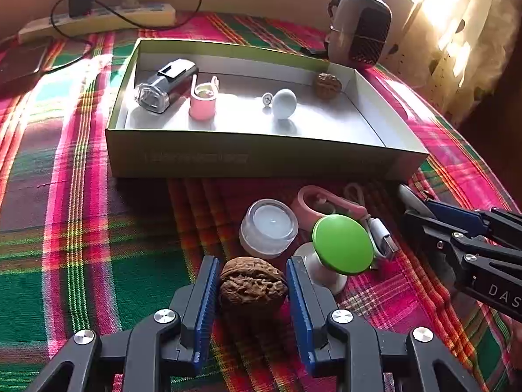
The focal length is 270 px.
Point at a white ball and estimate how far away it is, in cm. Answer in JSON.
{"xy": [284, 102], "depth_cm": 21.3}
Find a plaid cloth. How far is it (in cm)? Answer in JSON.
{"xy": [22, 245], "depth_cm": 10.6}
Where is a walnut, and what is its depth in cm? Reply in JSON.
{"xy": [252, 289], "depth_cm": 10.4}
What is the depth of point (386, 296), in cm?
14.0
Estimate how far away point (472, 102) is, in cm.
62.5
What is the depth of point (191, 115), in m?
0.199
